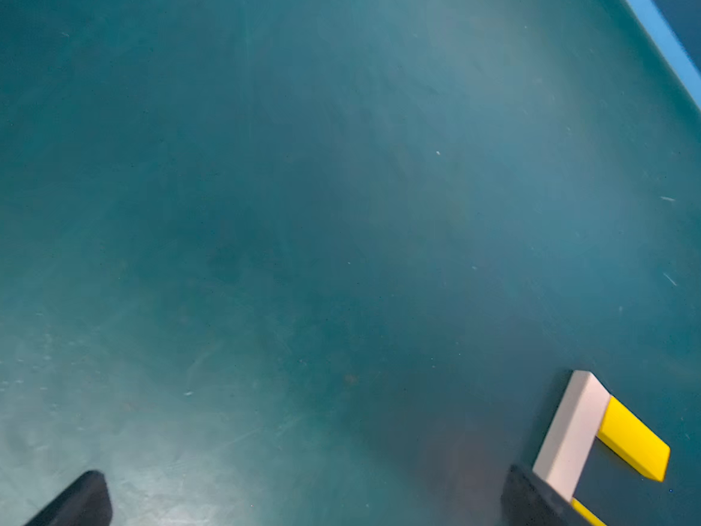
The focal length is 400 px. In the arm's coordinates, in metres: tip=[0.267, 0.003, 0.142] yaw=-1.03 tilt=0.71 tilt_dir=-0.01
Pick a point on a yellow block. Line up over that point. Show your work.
Yellow block: at (625, 433)
Where the gripper would land: (207, 358)
Error right in the image ~ 0.319 m
Error up in the image ~ -0.075 m
Image right, in the arm's axes = (cos(yaw), sin(yaw)) = (cos(-1.03), sin(-1.03)) = (0.515, -0.857)
Image up, in the arm's axes = (-sin(yaw), cos(yaw)) = (0.857, 0.515)
Move = error right * image right + error up * image up = 0.319 * (0.515, -0.857) + (-0.075) * (0.857, 0.515) = (0.100, -0.312) m
New position = tip + move = (0.267, 0.003) + (0.100, -0.312) = (0.367, -0.309) m
Length of the move = sqrt(0.100**2 + (-0.312)**2) = 0.328 m
Lined up before the move (within 0.02 m)? 0.328 >= 0.02, so no
